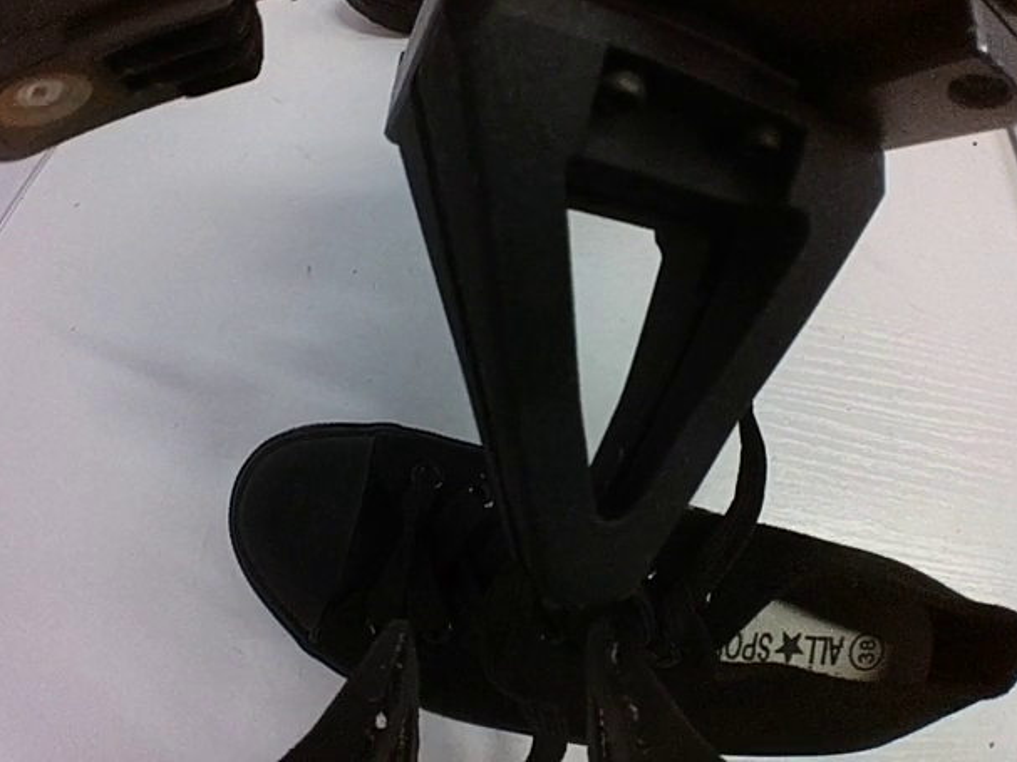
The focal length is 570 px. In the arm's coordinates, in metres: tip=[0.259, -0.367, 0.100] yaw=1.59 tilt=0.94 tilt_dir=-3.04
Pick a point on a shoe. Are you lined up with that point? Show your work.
Shoe: pixel (793, 643)
Where the gripper would land, going straight down: (533, 635)
Offset right in the picture ~ 0.081 m
Offset up in the picture ~ -0.011 m
Picture right, in the arm's axes = (cos(yaw), sin(yaw)) = (cos(1.59), sin(1.59)) = (-0.019, 1.000)
Picture up, in the arm's axes = (-sin(yaw), cos(yaw)) = (-1.000, -0.019)
Move = offset right * picture right + offset up * picture up = 0.081 * (-0.019, 1.000) + (-0.011) * (-1.000, -0.019) = (0.009, 0.081) m
Goal = tip + move = (0.259, -0.367) + (0.009, 0.081) = (0.268, -0.286) m
Distance to move = sqrt(0.009**2 + 0.081**2) = 0.081 m
Lined up (within 0.02 m)? 0.081 >= 0.02, so no
